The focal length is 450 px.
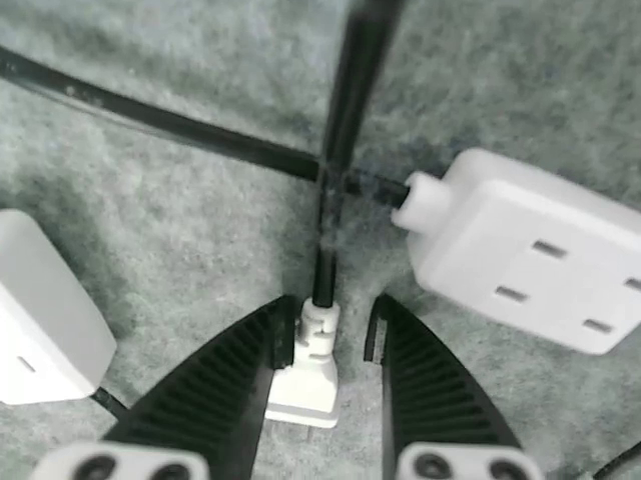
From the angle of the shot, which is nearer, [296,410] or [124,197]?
[124,197]

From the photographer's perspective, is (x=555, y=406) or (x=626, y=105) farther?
(x=555, y=406)

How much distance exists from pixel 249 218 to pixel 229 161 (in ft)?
0.051

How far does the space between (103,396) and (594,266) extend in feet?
0.472

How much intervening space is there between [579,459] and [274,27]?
7.03 inches

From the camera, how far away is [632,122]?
9.4 cm

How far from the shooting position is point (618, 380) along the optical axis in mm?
140

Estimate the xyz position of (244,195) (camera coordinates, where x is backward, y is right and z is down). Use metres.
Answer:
(-0.107, -0.017, -0.009)

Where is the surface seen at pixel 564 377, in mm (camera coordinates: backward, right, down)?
(-140, 76, 44)

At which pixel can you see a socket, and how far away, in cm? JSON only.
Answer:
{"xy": [531, 270], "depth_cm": 9.2}

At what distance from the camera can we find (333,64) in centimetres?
9.1

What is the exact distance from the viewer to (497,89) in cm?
9.3

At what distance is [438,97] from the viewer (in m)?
0.094

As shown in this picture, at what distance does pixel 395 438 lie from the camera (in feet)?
0.269

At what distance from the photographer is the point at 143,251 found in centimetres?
11.8

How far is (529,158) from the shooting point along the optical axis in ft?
0.330

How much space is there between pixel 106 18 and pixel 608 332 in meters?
0.122

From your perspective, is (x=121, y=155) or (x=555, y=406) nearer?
(x=121, y=155)

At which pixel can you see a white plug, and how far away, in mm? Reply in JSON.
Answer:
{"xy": [305, 385], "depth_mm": 131}
